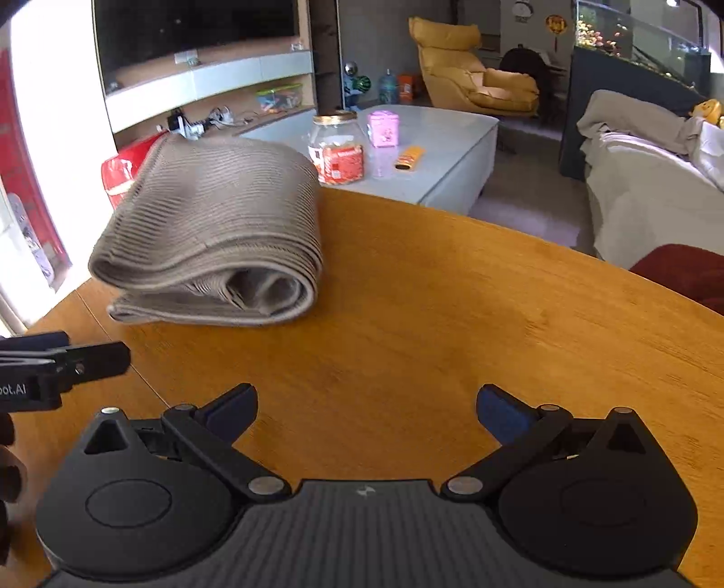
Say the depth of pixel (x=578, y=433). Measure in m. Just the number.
0.07
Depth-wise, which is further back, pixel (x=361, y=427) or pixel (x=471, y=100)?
pixel (x=471, y=100)
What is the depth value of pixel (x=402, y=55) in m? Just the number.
3.46
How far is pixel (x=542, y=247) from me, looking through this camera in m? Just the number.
0.27
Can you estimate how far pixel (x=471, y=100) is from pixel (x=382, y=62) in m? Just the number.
2.22
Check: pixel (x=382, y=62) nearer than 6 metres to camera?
Yes
